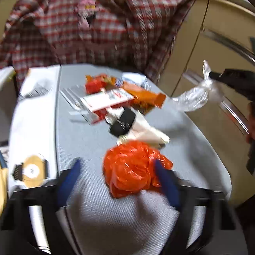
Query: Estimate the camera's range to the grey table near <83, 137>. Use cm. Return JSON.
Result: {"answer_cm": 21.3}
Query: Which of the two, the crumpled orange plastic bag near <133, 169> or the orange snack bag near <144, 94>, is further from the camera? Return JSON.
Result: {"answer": "orange snack bag"}
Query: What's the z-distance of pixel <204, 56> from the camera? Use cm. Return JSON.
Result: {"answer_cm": 27.4}
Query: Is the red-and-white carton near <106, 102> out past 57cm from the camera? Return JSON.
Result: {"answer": false}
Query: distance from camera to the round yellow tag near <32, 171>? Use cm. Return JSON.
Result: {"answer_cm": 13.4}
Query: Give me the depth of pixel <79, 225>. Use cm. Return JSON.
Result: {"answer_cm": 11.0}
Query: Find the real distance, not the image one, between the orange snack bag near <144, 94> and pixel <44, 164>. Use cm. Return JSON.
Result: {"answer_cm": 28.9}
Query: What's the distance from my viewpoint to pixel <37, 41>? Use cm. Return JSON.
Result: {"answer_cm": 32.7}
